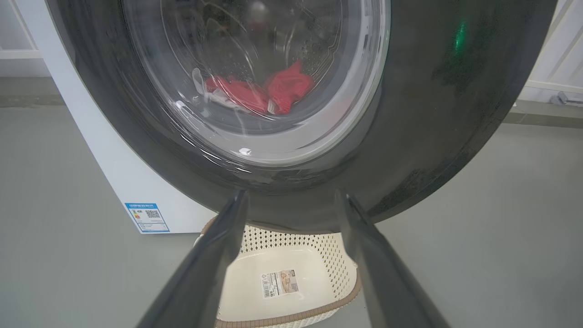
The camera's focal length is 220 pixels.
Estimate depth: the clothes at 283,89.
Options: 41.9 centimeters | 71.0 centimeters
41.9 centimeters
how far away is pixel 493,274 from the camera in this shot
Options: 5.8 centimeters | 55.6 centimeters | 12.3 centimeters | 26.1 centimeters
55.6 centimeters
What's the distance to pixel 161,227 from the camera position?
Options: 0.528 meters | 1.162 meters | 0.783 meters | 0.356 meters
0.528 meters
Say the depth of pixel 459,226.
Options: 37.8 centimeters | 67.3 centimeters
67.3 centimeters
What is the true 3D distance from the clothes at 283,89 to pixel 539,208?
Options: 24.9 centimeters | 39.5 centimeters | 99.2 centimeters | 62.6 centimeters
99.2 centimeters
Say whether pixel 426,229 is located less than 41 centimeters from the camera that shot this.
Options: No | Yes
No
